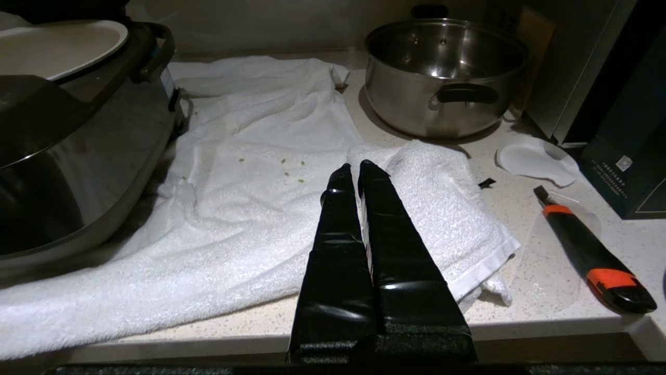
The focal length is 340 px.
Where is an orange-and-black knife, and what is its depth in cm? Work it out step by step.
Position in the image: (592, 253)
Edge pixels: (574, 268), (601, 242)
Apparent span = sqrt((601 - 574)^2 + (268 - 242)^2) = 37 px
True span ≈ 4.1 cm
Depth = focal length * true span / apparent span = 340 * 4.1 / 37 = 37.7 cm
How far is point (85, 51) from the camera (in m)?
0.494
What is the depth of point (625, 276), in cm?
33.2
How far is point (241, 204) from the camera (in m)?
0.425
